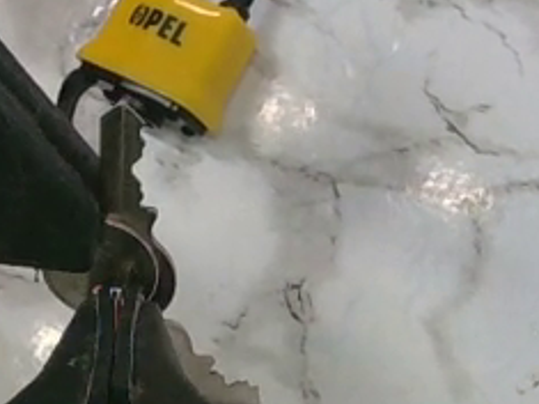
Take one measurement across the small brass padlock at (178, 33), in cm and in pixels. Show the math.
True size ≈ 4.5 cm
Edge pixels: (117, 4), (246, 65)
Size in pixels = √((246 − 117)² + (65 − 4)²) = 143 px
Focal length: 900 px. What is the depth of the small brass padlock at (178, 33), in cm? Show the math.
Distance from the camera = focal length × true size ÷ size in pixels = 900 × 4.5 ÷ 143 = 28.3 cm
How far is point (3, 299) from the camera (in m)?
0.31
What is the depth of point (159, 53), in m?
0.27
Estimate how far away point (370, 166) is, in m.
0.27
